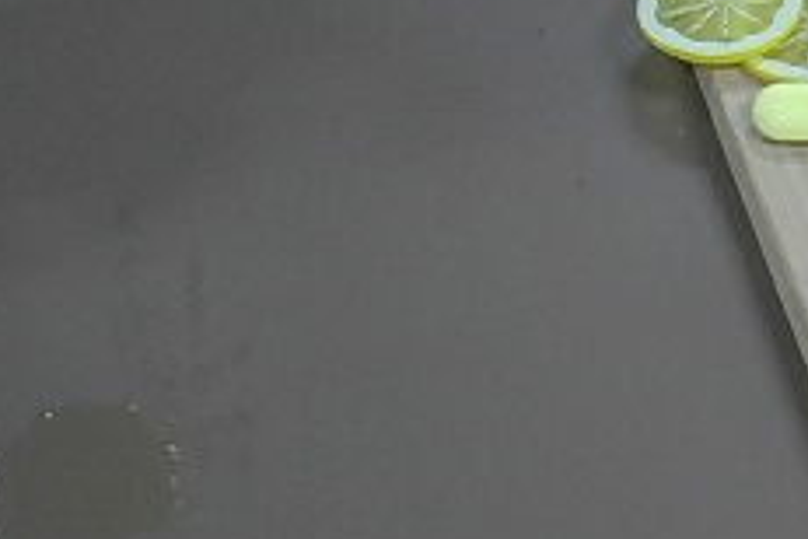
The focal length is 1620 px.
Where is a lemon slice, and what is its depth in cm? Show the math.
Location: (715, 1)
Endpoints: (638, 5), (802, 5)
Size in the image = 802 − 638 = 164 px
Actual size ≈ 5.8 cm
Depth = focal length × actual size / size in the image = 1620 × 5.8 / 164 = 57.3 cm
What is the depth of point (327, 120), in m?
0.569
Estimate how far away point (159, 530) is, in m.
0.475
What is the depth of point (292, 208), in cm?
54.6
